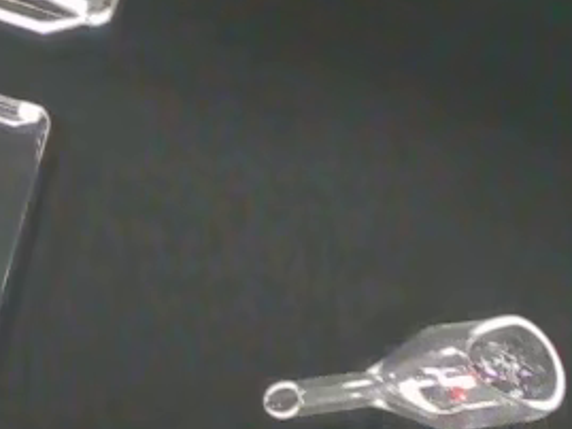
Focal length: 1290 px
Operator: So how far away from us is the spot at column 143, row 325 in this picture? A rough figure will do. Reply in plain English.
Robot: That's 16 inches.
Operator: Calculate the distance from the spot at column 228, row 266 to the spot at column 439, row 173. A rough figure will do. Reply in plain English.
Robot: Around 4 inches, point to point.
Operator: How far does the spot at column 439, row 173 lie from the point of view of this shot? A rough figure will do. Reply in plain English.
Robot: It's 19 inches away.
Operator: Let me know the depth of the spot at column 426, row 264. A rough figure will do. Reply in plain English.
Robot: 18 inches from the camera.
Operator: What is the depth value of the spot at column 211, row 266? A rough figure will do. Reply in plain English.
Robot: About 17 inches from the camera.
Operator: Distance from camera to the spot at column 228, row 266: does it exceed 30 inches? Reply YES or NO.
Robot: NO
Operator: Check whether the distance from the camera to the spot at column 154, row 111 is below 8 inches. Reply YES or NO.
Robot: NO
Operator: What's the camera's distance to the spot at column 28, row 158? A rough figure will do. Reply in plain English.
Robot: 17 inches or so.
